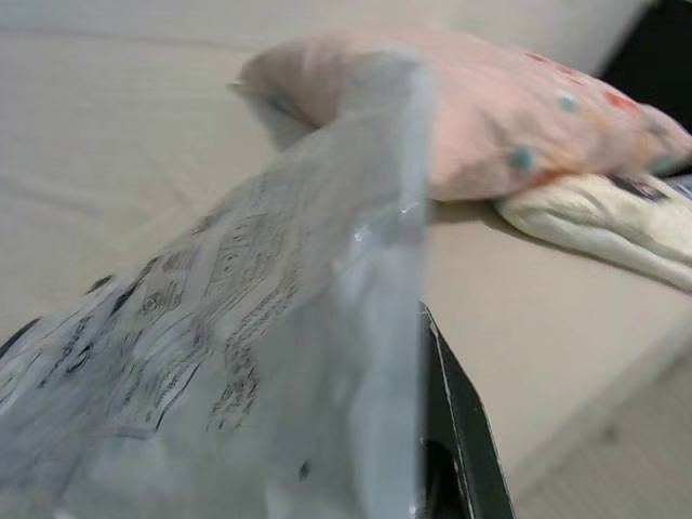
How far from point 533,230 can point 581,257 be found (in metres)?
0.081

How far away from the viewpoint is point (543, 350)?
44.4 cm

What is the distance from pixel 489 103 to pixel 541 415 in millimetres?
321

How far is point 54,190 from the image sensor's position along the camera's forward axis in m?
0.437

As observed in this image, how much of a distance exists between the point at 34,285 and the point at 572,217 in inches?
22.85

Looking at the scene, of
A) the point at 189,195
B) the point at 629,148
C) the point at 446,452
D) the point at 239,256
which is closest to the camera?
the point at 446,452

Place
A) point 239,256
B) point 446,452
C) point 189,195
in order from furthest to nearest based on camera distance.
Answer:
point 189,195, point 239,256, point 446,452

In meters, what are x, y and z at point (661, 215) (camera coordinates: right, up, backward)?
(0.423, 0.057, -0.599)

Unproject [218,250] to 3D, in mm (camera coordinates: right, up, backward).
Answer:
(-43, 2, -142)

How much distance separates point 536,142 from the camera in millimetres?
512

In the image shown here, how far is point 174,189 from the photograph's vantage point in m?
0.483

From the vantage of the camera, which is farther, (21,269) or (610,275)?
(610,275)

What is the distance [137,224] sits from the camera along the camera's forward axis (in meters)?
0.432

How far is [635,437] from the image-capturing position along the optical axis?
2.338ft

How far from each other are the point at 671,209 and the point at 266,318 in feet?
2.411

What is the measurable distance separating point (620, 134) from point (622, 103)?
6.2 cm

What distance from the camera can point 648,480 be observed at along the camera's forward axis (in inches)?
33.71

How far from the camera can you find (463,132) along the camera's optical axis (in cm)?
44.1

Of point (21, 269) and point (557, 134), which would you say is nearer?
point (21, 269)

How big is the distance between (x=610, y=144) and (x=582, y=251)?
0.163 m

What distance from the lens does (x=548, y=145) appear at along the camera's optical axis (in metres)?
0.523

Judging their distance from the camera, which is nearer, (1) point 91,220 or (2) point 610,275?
(1) point 91,220

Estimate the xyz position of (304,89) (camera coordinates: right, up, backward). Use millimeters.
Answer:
(-61, 219, -572)
